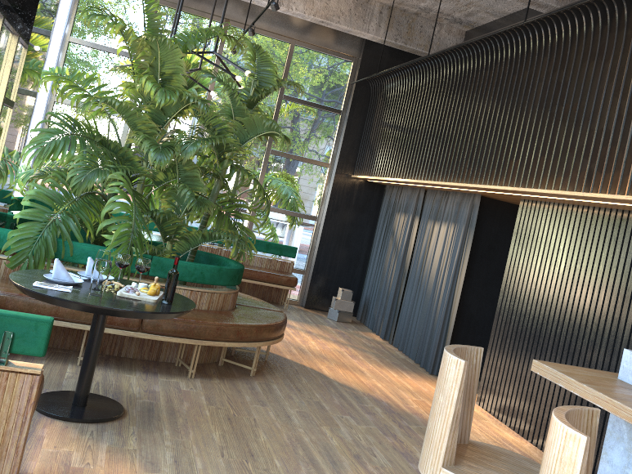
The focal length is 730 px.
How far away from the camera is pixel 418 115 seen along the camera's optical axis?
28.2ft

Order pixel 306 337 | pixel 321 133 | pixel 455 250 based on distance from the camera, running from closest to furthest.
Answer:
1. pixel 455 250
2. pixel 306 337
3. pixel 321 133

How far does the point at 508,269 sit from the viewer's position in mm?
6852

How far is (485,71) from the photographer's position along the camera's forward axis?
703 cm

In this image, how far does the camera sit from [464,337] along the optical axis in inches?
315

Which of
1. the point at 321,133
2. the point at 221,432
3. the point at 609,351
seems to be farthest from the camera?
the point at 321,133

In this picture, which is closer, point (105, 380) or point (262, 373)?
point (105, 380)

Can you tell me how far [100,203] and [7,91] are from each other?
1185 millimetres

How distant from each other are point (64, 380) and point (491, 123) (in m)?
4.18

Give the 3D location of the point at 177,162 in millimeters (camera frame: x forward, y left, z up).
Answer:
(6494, 1201, 660)

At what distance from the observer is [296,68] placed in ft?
34.7

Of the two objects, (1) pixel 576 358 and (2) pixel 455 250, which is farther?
(2) pixel 455 250

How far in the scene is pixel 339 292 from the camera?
1027 cm

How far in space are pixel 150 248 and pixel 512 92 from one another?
3502mm

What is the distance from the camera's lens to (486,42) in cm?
690

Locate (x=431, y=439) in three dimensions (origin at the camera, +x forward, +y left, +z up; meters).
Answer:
(2.81, -0.45, -0.78)

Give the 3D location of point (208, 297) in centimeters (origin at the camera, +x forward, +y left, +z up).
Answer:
(633, 90, -51)

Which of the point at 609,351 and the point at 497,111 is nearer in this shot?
the point at 609,351

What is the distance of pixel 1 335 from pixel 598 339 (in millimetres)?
4082

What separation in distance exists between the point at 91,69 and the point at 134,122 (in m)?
3.97

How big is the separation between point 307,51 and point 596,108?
6165mm

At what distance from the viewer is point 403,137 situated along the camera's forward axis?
29.6ft

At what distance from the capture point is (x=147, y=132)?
6561mm
